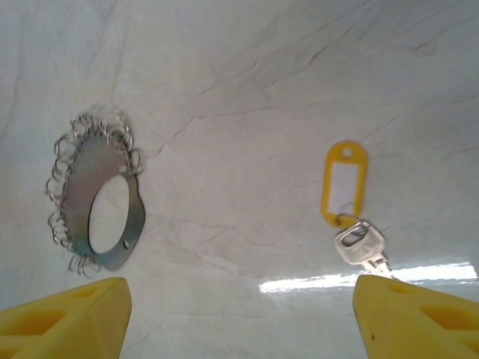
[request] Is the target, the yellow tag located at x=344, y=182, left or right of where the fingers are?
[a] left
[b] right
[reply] b
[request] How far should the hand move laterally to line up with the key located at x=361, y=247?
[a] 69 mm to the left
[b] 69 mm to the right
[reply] b
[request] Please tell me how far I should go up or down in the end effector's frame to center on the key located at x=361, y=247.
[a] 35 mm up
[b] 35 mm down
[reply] b
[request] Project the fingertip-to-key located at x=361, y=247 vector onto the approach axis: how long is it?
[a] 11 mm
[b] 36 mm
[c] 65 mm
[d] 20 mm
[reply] c
